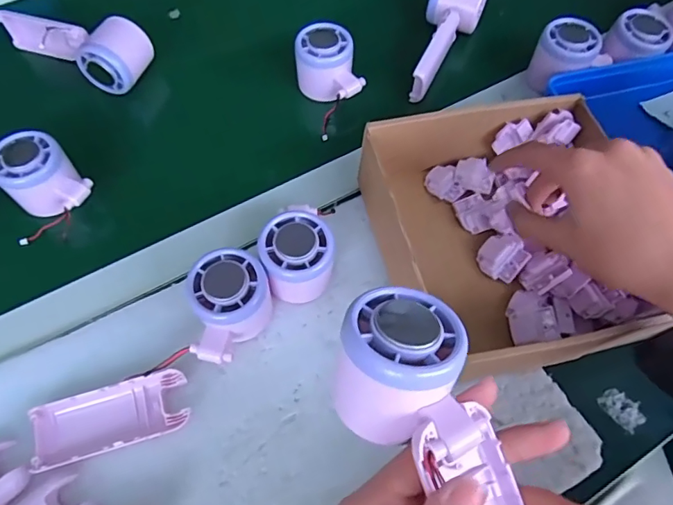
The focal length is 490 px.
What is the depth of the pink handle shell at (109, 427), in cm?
34.1
